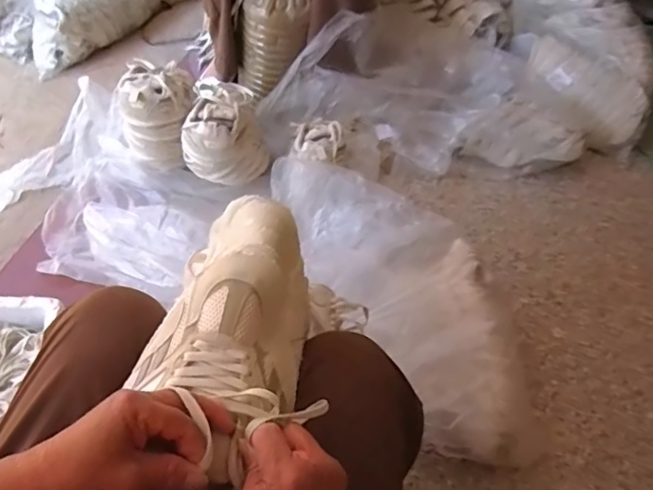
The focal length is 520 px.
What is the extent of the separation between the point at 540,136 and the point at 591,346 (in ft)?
1.630

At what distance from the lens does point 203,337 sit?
419 mm

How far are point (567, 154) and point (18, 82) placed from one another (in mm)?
1456

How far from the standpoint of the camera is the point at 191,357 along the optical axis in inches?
16.17

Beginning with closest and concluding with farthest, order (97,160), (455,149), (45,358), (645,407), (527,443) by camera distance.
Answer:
(45,358), (527,443), (645,407), (97,160), (455,149)

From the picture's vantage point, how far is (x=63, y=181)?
1.170 metres

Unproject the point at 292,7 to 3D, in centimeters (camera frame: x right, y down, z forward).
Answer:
(-7.6, -49.1, 111.1)

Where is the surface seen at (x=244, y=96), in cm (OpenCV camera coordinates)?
(-16.5, -29.0, 103.1)

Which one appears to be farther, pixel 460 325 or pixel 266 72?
pixel 266 72

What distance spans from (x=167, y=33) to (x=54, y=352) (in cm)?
132.0

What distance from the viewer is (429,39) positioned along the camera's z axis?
4.358ft

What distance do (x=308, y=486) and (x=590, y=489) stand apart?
30.61 inches

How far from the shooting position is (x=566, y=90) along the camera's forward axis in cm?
139.8

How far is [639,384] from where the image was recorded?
1.042 meters

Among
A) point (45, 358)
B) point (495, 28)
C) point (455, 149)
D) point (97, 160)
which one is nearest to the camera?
point (45, 358)

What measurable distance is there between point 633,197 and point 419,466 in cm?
88.1

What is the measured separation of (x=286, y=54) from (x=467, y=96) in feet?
1.507

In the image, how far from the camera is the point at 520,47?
148.4 centimetres

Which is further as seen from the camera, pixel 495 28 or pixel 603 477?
pixel 495 28

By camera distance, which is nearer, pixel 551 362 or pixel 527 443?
pixel 527 443

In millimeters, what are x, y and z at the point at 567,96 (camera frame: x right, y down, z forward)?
(593, -363, 1397)

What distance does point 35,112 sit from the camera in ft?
4.365

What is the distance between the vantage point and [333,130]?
1.089m
